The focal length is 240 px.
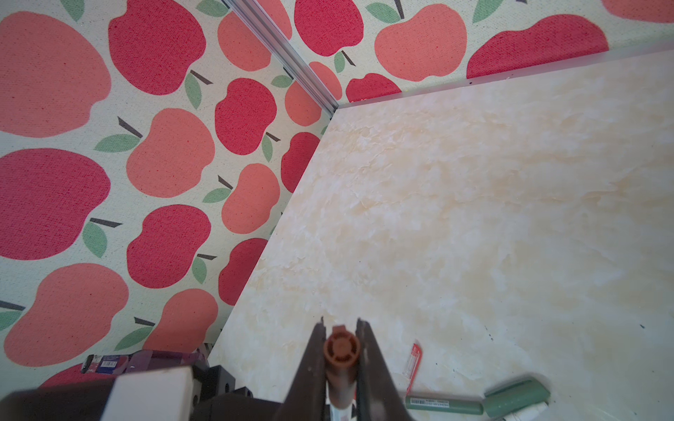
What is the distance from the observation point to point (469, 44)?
41.2 cm

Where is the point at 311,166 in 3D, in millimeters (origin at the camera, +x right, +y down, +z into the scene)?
(-81, -87, 654)

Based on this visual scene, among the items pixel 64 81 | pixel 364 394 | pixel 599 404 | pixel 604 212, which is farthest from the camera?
pixel 64 81

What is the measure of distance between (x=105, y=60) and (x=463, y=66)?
665mm

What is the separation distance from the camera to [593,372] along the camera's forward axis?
0.20 meters

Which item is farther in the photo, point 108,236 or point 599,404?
point 108,236

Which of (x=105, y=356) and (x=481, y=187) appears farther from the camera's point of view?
(x=105, y=356)

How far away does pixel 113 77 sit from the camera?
1.444 ft

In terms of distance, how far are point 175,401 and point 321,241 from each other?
424mm

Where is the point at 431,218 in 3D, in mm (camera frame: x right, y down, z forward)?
(141, 27, 362)

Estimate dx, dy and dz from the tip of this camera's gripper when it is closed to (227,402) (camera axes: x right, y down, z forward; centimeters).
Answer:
(-6.1, 5.5, 3.6)

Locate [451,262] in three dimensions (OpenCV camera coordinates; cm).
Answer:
(14.9, 7.9, 31.7)

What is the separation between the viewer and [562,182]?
27.8 centimetres

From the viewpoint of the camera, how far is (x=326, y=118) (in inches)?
30.56

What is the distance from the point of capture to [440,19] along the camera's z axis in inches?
15.78

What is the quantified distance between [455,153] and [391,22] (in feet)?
0.88

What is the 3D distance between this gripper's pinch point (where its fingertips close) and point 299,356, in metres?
0.38

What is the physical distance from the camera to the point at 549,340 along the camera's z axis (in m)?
0.23

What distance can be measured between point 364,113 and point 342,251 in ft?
1.13

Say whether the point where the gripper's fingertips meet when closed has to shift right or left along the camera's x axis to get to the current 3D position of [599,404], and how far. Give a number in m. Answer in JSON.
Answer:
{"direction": "right", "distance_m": 0.215}

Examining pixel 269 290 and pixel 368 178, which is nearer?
pixel 368 178

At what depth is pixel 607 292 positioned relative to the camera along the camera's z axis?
0.22 m

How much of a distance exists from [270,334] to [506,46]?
0.64 meters

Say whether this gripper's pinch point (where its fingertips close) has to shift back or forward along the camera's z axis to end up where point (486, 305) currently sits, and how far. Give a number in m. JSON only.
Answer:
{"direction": "forward", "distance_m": 0.178}

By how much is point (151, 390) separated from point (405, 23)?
1.780 ft

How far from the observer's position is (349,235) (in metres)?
0.45

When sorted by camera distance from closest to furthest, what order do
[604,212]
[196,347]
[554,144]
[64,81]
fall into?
[604,212] < [554,144] < [64,81] < [196,347]
